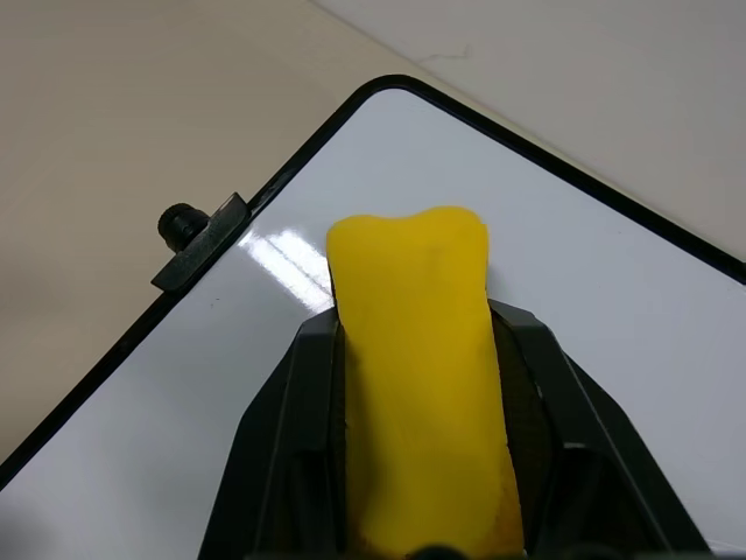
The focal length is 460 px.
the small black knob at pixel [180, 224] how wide 0.012 metres
